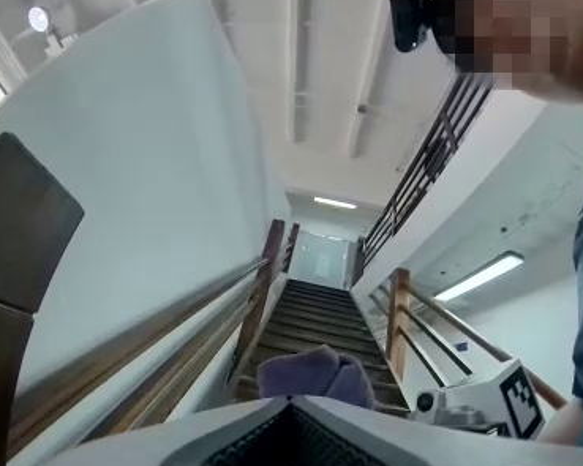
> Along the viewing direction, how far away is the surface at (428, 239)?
181.3 cm.
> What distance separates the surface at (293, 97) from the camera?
470.6 cm.
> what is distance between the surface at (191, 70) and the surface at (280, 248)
192.4 cm.
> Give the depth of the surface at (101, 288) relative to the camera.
44.9 cm.
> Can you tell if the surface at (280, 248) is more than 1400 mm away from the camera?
Yes.
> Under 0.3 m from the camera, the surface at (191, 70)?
No.
